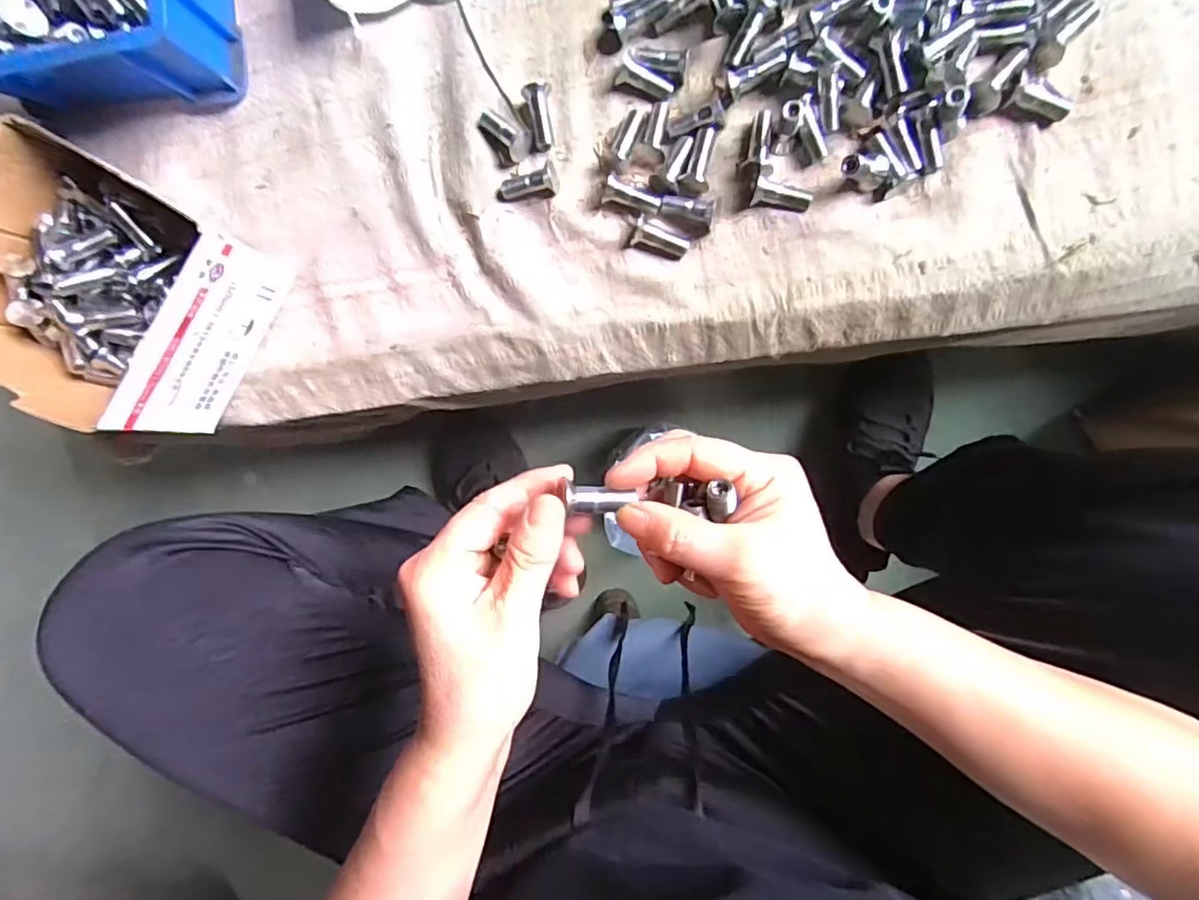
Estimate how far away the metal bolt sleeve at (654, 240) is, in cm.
36.3
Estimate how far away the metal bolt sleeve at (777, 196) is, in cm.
35.2
